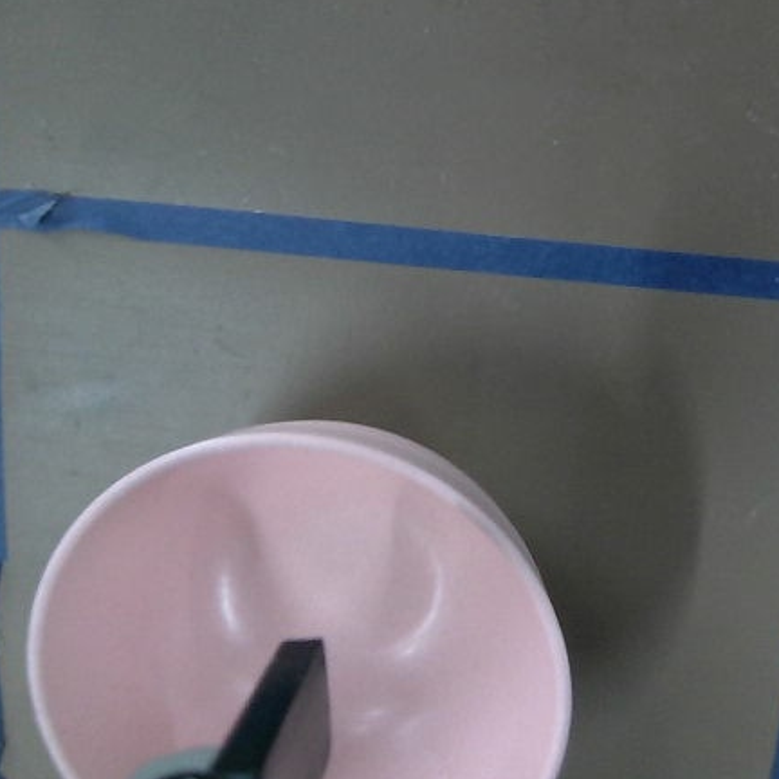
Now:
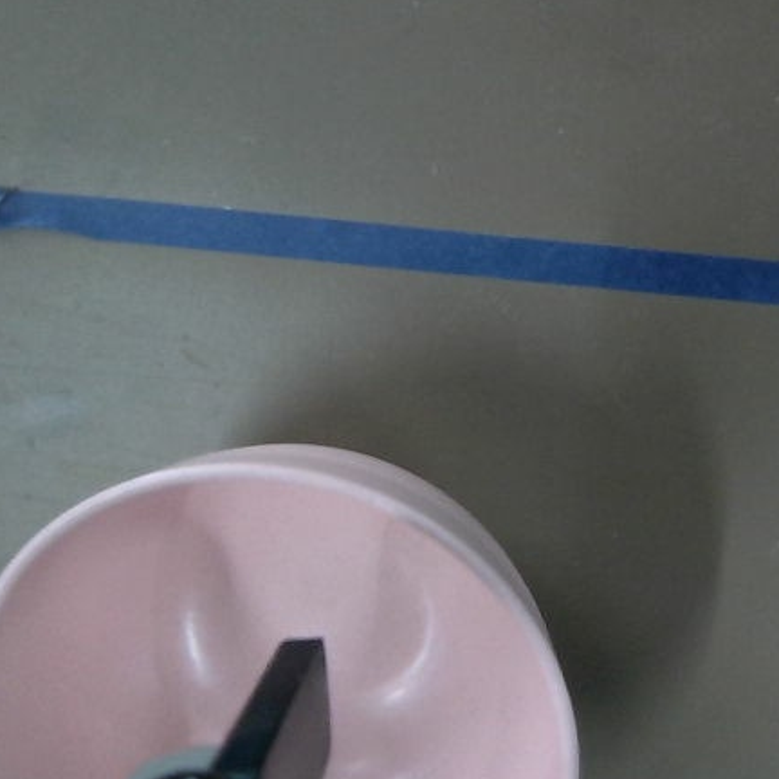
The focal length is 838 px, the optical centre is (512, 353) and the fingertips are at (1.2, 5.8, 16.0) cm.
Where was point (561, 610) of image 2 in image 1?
[557, 570]
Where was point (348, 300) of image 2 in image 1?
[366, 294]
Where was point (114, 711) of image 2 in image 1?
[156, 665]
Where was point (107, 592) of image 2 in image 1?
[151, 557]
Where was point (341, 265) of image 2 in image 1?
[359, 263]
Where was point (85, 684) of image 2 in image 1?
[131, 640]
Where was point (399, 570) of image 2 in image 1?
[411, 537]
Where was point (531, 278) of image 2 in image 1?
[529, 274]
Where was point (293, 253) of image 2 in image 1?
[316, 252]
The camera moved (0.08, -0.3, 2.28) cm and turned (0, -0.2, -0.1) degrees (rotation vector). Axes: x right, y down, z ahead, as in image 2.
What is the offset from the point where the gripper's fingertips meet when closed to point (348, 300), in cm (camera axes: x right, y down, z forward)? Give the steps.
Same point in image 1: (366, 294)
Lens distortion: small
Corrected for the turn = (366, 294) rotated by (0, 0.2, 0.1) degrees = (369, 294)
Disparity in x = 369 - 348 = 21 px
Pixels from centre = 369 - 512 = -143 px
Depth = (focal length · move right - pixels from centre · move ahead) / disparity = (838 · 0.08 - (-143) · 2.28) / 21 = (67.04 - (-326.04)) / 21 = 393.08 / 21 = 18.7 cm
Right of the camera = (x - centre x) · depth / focal length = (348 - 512) · 18.7 / 838 = -3.7 cm
Down from the camera = (y - centre y) · depth / focal length = (300 - 353) · 18.7 / 838 = -1.2 cm
From the fingertips = (right, down, depth) - fingertips = (-3.7, -1.2, 18.7) - (1.2, 5.8, 16.0) = (-4.9, -7.0, 2.7) cm
Between the fingers? no
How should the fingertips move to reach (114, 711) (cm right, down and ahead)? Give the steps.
Same point in image 1: (156, 665)
Lens distortion: small
Corrected for the turn = (156, 665) rotated by (0, 0.2, 0.1) degrees = (159, 664)
Disparity in y = 664 - 711 = -47 px
Pixels from centre = 664 - 353 = 311 px
Depth = (focal length · move down - pixels from centre · move ahead) / disparity = (838 · (-0.3) - 311 · 2.28) / (-47) = (-251.4 - 709.08) / (-47) = -960.48 / (-47) = 20.4 cm
Right of the camera = (x - centre x) · depth / focal length = (114 - 512) · 20.4 / 838 = -9.7 cm
Down from the camera = (y - centre y) · depth / focal length = (711 - 353) · 20.4 / 838 = 8.7 cm
From the fingertips = (right, down, depth) - fingertips = (-9.7, 8.7, 20.4) - (1.2, 5.8, 16.0) = (-10.9, 2.9, 4.4) cm
Between the fingers? no
